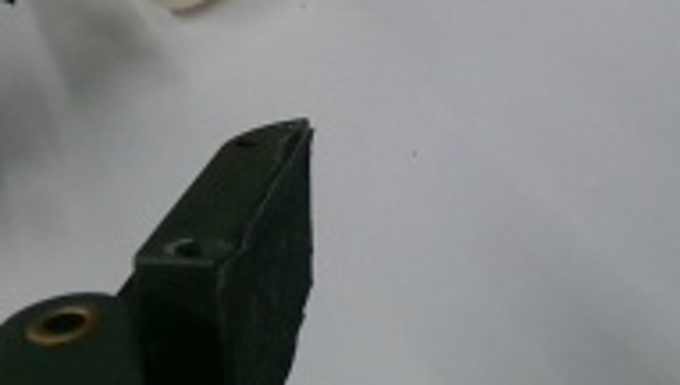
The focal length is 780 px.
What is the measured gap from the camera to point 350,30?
0.281 m

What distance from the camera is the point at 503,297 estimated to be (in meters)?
0.190

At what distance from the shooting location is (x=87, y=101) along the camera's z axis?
1.095 ft

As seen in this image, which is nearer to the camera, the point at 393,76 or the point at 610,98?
the point at 610,98

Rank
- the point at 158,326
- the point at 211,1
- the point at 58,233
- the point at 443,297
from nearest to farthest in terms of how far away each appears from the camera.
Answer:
the point at 158,326, the point at 443,297, the point at 58,233, the point at 211,1

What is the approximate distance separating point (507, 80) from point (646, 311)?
0.088 metres

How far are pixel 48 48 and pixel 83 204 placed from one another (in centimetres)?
12.3

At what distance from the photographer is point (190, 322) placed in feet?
0.236

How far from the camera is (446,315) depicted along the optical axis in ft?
0.637

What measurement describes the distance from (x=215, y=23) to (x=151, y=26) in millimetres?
38

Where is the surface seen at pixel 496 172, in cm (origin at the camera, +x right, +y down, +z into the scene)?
(4.4, -0.6, 21.2)

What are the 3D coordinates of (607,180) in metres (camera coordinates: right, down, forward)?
(0.069, -0.003, 0.194)

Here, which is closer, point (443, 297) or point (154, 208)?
point (443, 297)

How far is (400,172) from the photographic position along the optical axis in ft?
0.752

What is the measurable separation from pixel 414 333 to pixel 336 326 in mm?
23

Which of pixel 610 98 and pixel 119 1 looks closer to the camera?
pixel 610 98

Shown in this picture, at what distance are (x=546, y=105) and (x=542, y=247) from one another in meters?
0.048

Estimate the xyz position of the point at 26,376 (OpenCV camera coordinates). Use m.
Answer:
(-0.024, 0.014, 0.066)

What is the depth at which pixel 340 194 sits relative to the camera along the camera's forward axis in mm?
235

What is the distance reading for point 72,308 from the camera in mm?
74

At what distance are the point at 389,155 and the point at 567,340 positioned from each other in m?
0.084

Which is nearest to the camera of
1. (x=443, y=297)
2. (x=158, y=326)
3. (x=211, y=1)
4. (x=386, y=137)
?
(x=158, y=326)

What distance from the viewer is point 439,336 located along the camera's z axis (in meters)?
0.192
